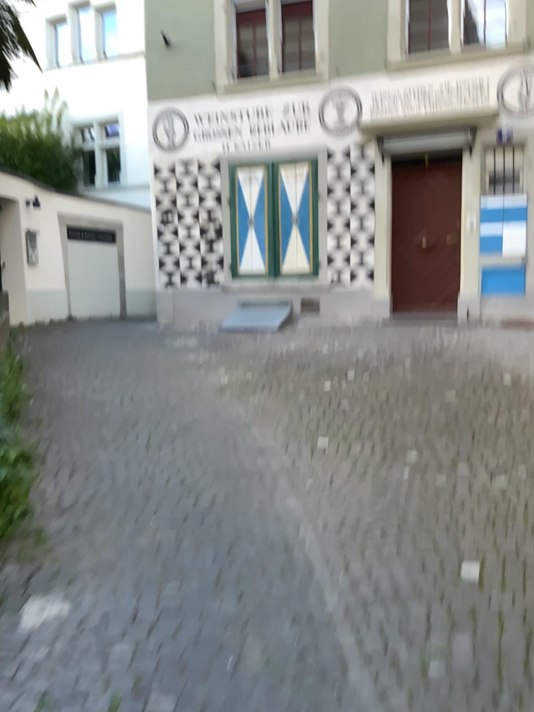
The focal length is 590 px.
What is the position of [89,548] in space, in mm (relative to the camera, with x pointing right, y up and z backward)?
(-752, -849, -2518)

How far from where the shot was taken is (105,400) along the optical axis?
491 cm

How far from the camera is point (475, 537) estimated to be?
2.60m

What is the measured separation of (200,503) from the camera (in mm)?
3004

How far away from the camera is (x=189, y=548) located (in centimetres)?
256

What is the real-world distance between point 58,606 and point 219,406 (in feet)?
9.20

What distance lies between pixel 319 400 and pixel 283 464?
140 centimetres

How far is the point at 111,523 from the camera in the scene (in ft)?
9.02

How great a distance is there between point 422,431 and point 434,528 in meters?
1.36

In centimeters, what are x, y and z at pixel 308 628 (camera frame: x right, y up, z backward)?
(15, -97, -205)

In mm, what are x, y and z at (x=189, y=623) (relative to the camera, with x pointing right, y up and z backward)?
(-265, -950, -2047)

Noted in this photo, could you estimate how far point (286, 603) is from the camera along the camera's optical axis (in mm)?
2191

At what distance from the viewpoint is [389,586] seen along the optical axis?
2.29m

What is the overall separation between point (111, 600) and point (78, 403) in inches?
112

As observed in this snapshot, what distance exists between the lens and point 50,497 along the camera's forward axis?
2965 mm

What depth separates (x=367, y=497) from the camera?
3.06 m

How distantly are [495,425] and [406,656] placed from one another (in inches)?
95.6

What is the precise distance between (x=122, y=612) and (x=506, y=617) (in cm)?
134
